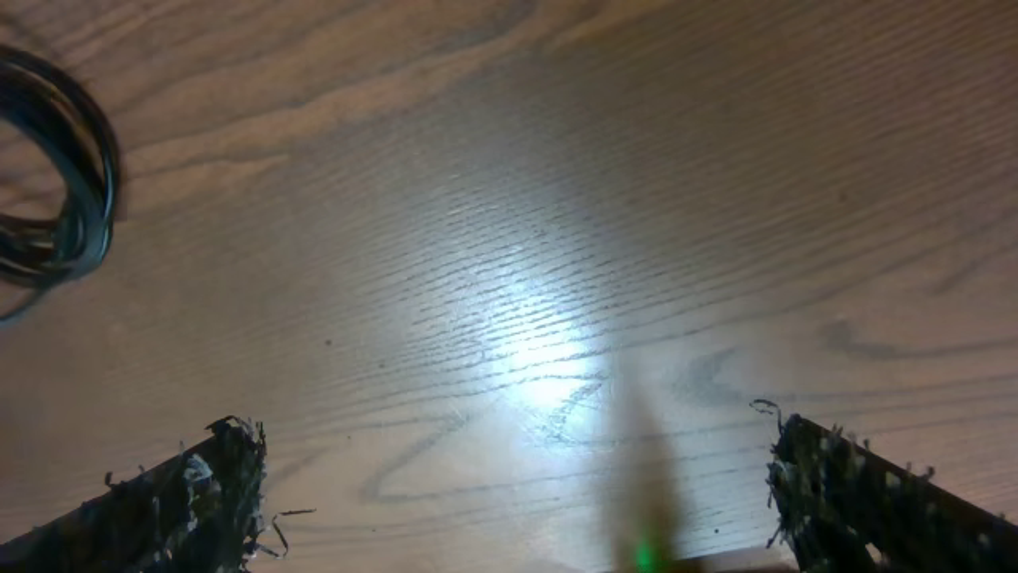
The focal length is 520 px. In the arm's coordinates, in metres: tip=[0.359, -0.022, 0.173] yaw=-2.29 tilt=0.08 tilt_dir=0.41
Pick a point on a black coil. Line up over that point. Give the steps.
Black coil: pixel (54, 247)
Where the gripper would land: (532, 215)
Offset right in the picture ≈ -0.271 m
Offset up in the picture ≈ -0.025 m
Picture right, in the arm's axes = (cos(yaw), sin(yaw)) = (cos(-2.29), sin(-2.29)) = (-0.659, -0.752)
Picture up, in the arm's axes = (-sin(yaw), cos(yaw)) = (0.752, -0.659)
Move = offset right · picture right + offset up · picture up = -0.271 · (-0.659, -0.752) + (-0.025) · (0.752, -0.659) = (0.160, 0.220) m
New position = tip + move = (0.359, -0.022) + (0.160, 0.220) = (0.519, 0.198) m
Length of the move = √(0.160² + 0.220²) = 0.272 m
Lined up to begin with (within 0.02 m)? 0.272 ≥ 0.02, so no
